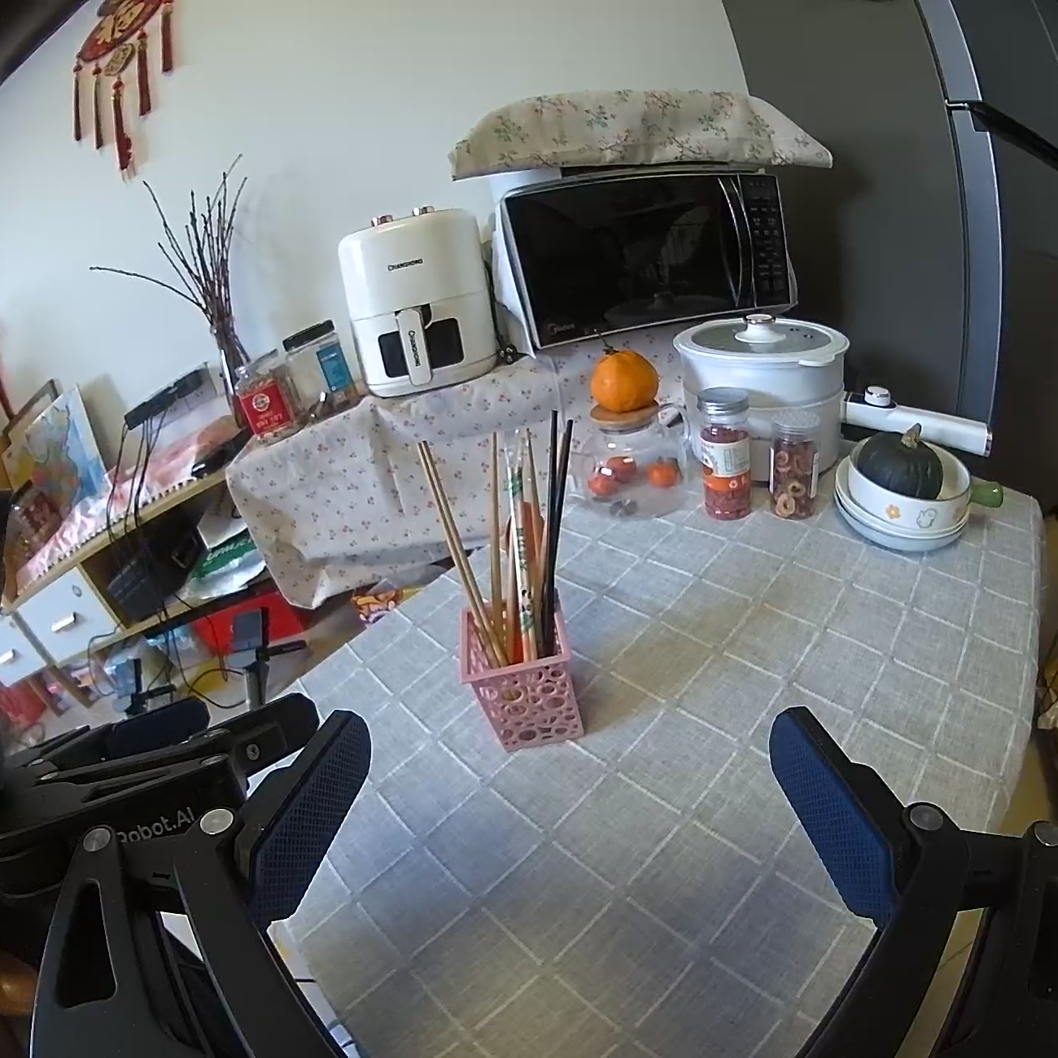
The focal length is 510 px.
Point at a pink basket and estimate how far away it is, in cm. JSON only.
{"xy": [530, 703], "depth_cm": 35.1}
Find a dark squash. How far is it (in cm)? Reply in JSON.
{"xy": [901, 465], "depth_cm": 42.7}
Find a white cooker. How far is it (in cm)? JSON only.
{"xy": [783, 361], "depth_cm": 48.6}
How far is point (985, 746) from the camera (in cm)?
27.9
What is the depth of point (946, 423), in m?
0.464
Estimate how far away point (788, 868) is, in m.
0.266
